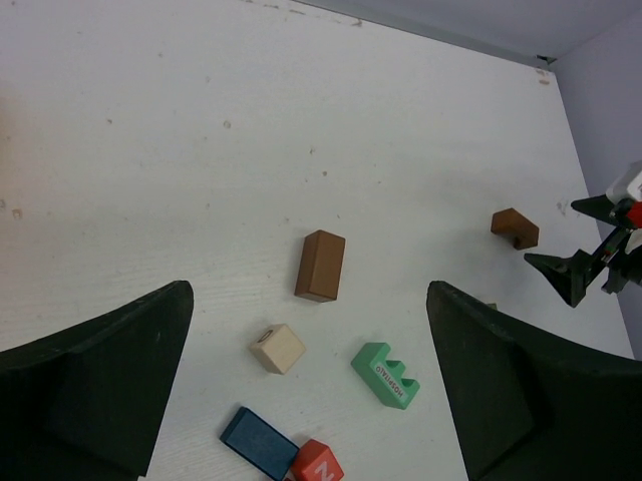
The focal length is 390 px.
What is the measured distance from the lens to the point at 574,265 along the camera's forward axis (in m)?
0.39

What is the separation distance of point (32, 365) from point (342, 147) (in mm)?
392

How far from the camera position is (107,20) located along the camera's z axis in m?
0.34

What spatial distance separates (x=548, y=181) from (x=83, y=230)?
641 millimetres

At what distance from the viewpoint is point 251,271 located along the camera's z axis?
0.35m

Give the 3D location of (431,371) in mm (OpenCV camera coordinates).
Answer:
(115, 141, 431)

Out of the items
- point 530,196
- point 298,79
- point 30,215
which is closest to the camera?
point 30,215

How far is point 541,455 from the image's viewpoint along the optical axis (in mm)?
74

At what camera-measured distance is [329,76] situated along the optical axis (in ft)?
1.46

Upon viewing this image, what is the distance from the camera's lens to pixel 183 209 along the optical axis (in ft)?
1.09

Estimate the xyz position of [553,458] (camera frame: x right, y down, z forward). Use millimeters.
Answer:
(41, 39, 70)

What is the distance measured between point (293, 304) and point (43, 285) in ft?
0.64

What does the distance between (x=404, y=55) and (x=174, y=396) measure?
0.48 m

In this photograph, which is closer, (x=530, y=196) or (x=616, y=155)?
(x=530, y=196)

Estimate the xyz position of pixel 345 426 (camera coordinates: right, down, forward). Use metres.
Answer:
(0.017, 0.171, 0.364)

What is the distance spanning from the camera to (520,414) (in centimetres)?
8.1

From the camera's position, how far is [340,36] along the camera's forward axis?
0.47 meters

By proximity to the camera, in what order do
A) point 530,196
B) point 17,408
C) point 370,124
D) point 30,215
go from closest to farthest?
point 17,408 → point 30,215 → point 370,124 → point 530,196

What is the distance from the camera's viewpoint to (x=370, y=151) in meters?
0.45

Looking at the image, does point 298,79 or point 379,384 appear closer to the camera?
point 379,384

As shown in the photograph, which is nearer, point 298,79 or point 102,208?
point 102,208

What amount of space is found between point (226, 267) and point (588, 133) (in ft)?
2.29

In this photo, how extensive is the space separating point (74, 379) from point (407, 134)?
46.7 centimetres
